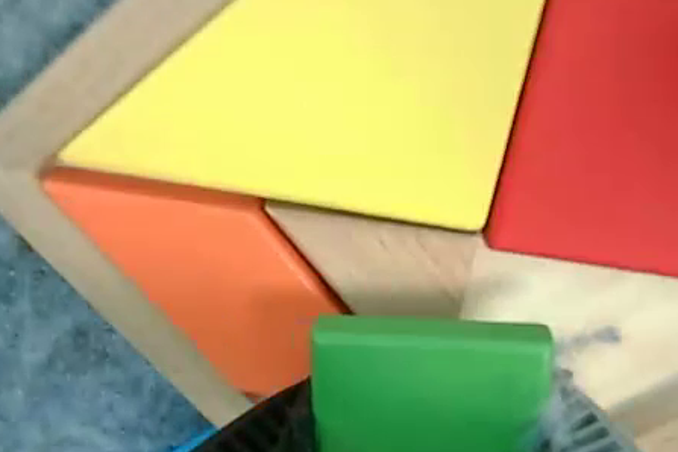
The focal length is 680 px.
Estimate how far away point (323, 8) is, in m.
0.096
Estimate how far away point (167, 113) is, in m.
0.105
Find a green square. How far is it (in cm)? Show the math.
Position in the image: (425, 405)
Endpoints: (315, 417), (535, 429)
Size in the image = sqrt((535 - 315)**2 + (429 - 417)**2) = 220 px
Physical size ~ 3.5 cm
Depth = focal length * physical size / size in the image = 680 * 3.5 / 220 = 10.8 cm
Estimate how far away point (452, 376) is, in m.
0.104
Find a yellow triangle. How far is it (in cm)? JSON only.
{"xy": [354, 87], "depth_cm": 10.1}
